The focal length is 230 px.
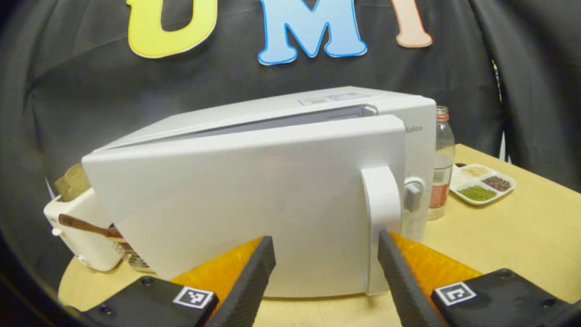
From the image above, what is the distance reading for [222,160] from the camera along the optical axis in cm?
16.1

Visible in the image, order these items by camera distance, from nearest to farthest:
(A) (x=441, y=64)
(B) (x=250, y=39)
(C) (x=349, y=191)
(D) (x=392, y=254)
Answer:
1. (D) (x=392, y=254)
2. (C) (x=349, y=191)
3. (B) (x=250, y=39)
4. (A) (x=441, y=64)

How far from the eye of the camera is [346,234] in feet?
0.597

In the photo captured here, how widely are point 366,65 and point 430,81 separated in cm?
27.1

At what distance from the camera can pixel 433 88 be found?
693 mm

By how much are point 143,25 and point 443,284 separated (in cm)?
85.0

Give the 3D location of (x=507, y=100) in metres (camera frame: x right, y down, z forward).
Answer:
(0.849, -0.252, 0.567)

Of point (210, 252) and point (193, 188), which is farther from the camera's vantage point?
point (210, 252)

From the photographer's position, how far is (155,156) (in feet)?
0.543

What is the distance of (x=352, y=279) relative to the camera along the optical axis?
0.212m

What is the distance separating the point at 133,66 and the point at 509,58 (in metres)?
1.327

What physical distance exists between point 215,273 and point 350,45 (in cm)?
76.8

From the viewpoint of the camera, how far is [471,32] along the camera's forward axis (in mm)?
583

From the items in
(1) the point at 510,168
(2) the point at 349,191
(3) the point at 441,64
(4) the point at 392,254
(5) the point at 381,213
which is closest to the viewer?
(4) the point at 392,254

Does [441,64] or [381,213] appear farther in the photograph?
[441,64]

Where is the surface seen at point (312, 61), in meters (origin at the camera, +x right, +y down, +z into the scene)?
(0.059, -0.351, 0.636)

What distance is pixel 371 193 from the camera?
0.141 m

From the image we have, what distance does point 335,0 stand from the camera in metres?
0.578

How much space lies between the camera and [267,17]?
564 mm

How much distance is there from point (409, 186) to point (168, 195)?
25.3cm

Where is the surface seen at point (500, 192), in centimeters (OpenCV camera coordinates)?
(44.5, 9.4, 34.0)

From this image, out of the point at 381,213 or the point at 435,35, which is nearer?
the point at 381,213

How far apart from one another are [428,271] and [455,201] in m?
0.422
